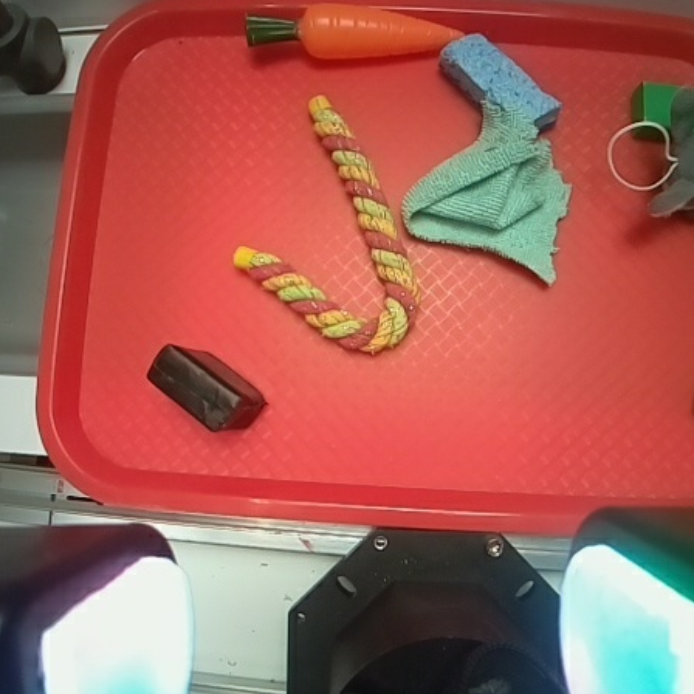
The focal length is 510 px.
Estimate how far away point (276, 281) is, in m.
0.31
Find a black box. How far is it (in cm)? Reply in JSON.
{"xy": [205, 386], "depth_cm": 28.1}
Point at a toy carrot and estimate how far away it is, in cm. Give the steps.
Pixel: (369, 28)
Edges: (247, 30), (456, 30)
Span in the image = 456 − 247 = 209 px
Actual span ≈ 13.6 cm
Depth = focal length × actual span / span in the image = 510 × 13.6 / 209 = 33.2 cm
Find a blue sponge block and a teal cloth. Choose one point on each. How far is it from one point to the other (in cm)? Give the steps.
Blue sponge block: pixel (498, 78), depth ≈ 31.3 cm
Teal cloth: pixel (491, 203), depth ≈ 30.9 cm
Offset in the image plane ≈ 8.2 cm
Depth offset = 31.3 − 30.9 = 0.4 cm
Straight-line distance = √(offset in the image plane² + depth offset²) = √(8.2² + 0.4²) = 8.2 cm
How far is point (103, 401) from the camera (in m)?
0.31
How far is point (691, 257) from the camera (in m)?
0.32
